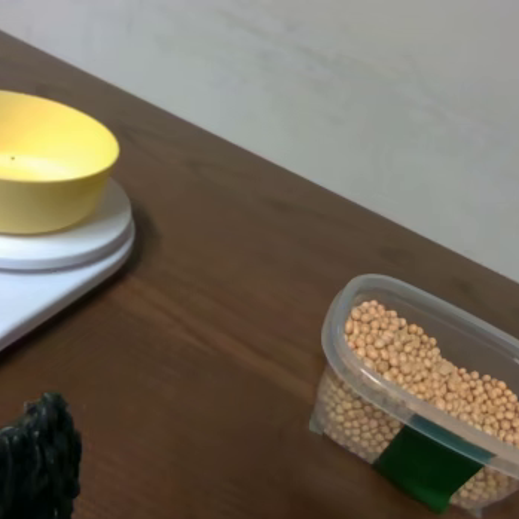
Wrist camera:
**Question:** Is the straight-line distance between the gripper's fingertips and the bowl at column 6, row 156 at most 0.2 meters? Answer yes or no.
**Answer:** no

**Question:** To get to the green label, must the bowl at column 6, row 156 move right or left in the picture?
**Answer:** right

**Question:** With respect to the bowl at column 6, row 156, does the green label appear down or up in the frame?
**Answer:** down

